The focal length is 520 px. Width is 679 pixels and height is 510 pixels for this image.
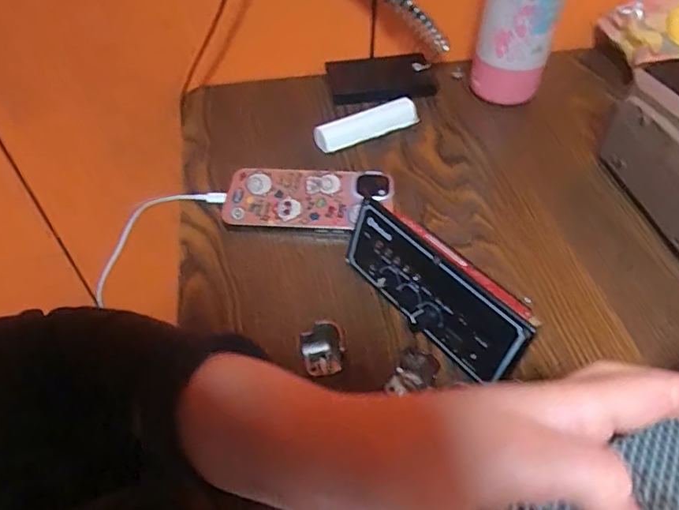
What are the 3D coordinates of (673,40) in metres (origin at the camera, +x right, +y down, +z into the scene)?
(0.344, -0.220, 0.537)

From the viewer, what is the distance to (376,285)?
38.1cm

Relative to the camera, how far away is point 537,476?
0.137 m

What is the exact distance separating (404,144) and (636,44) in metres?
0.266

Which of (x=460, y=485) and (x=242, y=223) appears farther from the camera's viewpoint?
(x=242, y=223)

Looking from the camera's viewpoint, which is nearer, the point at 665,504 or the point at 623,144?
the point at 665,504

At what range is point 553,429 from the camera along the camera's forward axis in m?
0.150

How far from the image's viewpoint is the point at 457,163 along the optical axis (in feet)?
1.588

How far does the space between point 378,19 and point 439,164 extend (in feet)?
0.552

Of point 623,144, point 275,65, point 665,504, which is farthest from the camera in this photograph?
point 275,65

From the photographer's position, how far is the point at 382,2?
1.611 ft

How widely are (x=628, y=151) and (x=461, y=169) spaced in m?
0.137

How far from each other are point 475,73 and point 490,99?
0.101ft

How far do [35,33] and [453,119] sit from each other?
425 mm

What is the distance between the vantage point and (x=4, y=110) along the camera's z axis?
67.9 cm

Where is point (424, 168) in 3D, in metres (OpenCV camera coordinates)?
(0.078, -0.079, 0.476)

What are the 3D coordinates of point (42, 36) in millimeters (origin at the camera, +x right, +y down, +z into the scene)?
(-289, -213, 505)

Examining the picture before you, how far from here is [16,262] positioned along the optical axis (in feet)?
2.316

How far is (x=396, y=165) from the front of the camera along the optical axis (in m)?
0.494

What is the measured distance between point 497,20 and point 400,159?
148mm

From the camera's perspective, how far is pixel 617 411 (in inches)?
6.30

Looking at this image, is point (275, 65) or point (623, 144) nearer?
point (623, 144)

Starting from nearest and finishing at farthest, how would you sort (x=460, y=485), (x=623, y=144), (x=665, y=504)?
(x=460, y=485)
(x=665, y=504)
(x=623, y=144)
